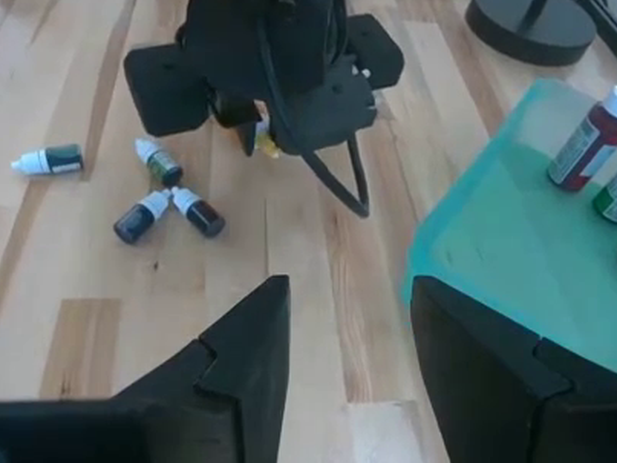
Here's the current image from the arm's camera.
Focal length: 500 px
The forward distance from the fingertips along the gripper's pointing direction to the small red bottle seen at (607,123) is 29.2 cm.
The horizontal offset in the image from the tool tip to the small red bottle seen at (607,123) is 22.7 cm right.
